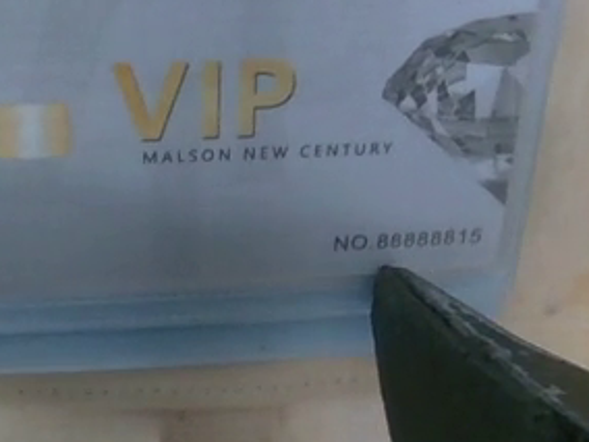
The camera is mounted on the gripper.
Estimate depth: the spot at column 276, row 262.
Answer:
15.8 cm.
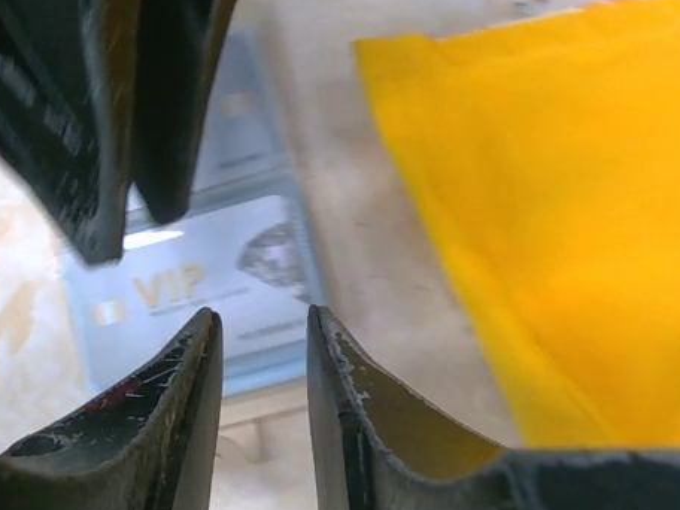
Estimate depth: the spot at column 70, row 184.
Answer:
15.8 cm.
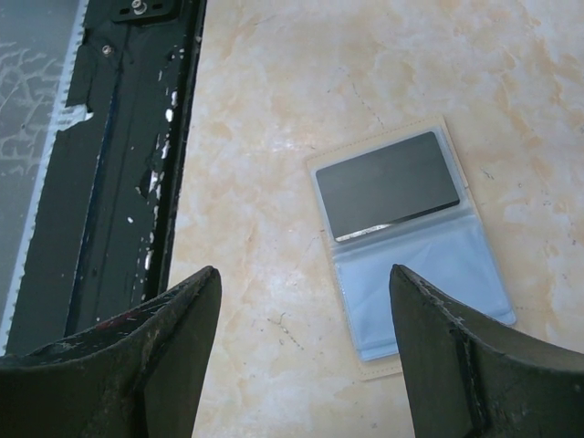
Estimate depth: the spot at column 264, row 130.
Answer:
31.4 cm.
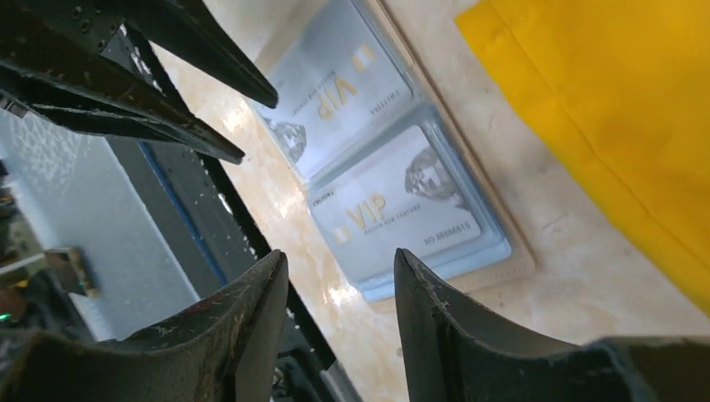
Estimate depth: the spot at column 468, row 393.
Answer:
6.0 cm.
